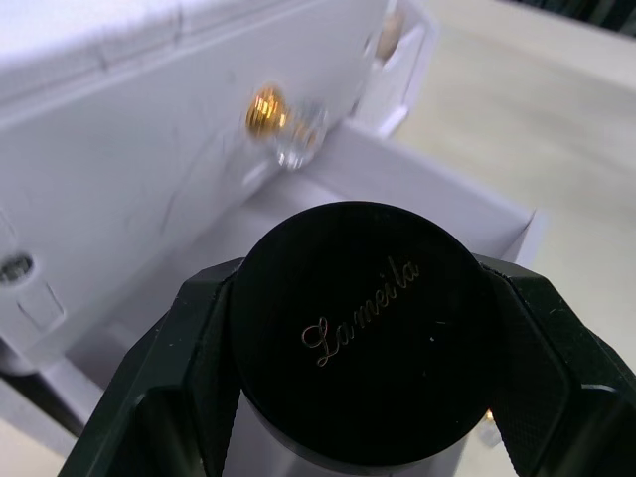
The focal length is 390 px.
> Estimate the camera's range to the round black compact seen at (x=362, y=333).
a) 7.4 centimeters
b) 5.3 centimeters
a)
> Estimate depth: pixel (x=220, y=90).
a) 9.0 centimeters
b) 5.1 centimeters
a)
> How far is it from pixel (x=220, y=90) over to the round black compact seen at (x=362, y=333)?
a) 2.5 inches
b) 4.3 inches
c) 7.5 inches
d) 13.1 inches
a)
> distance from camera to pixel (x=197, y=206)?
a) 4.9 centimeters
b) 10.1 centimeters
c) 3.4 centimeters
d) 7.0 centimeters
b)
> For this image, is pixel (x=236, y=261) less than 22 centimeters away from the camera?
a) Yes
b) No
a)
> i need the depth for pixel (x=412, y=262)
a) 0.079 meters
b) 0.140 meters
a)
